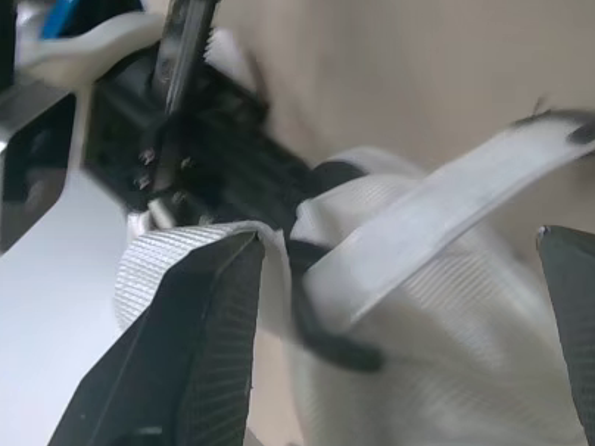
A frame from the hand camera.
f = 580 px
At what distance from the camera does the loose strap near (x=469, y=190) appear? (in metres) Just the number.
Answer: 0.104
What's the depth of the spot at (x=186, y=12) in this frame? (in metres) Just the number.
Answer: 0.176
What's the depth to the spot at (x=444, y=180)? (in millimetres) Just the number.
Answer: 108
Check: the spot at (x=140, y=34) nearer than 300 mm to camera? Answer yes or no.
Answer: yes
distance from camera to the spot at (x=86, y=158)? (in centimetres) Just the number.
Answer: 19.9
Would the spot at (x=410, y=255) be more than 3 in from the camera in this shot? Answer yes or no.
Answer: yes
